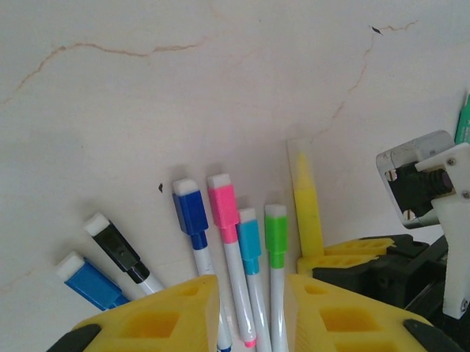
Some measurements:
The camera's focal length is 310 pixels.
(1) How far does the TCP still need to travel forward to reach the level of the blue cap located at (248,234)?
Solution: Approximately 3.4 in.
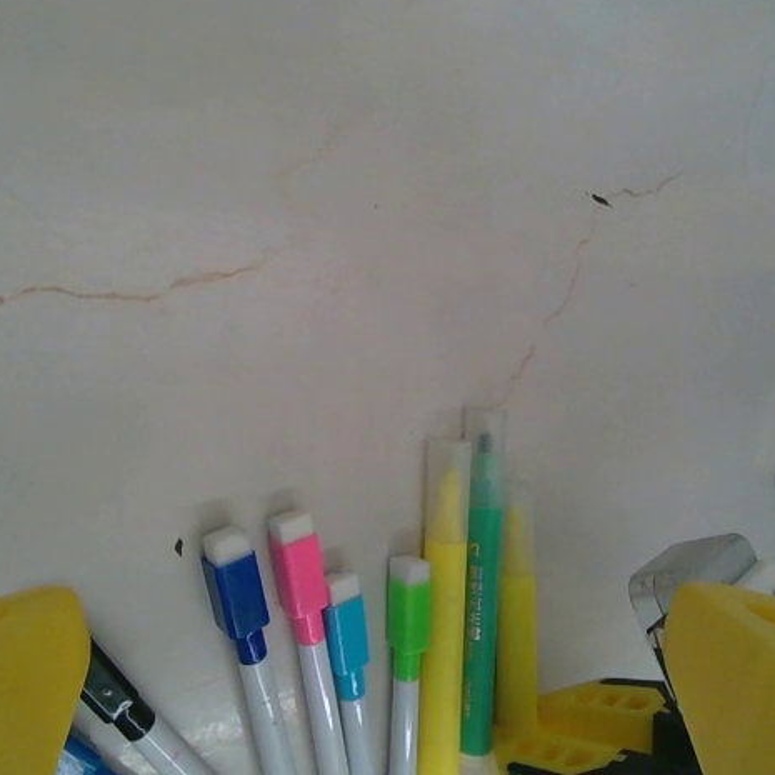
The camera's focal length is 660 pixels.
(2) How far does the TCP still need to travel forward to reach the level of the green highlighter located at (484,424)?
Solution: Approximately 5.8 in.
